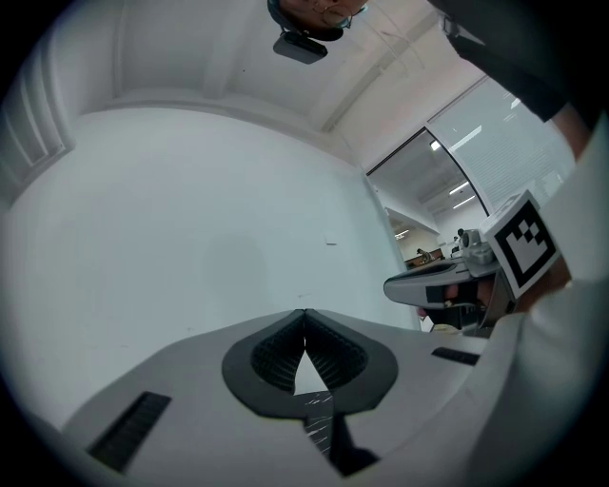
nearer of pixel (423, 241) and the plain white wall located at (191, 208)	the plain white wall located at (191, 208)
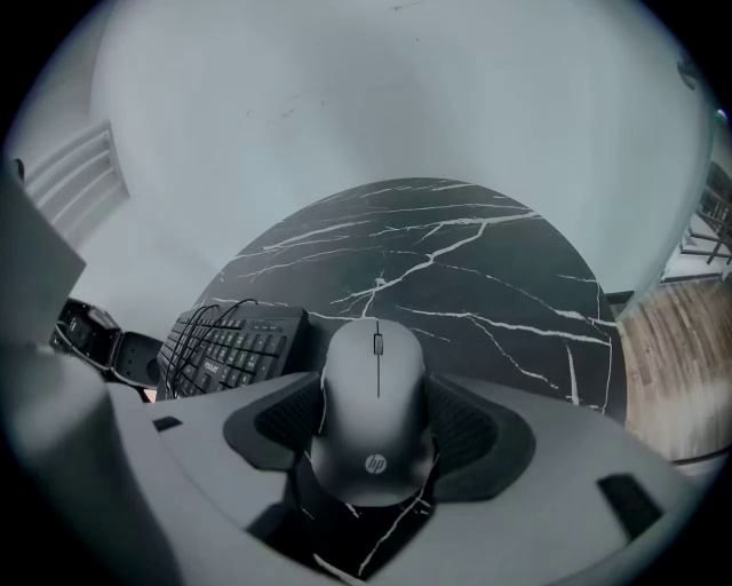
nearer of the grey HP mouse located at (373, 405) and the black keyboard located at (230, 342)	the grey HP mouse
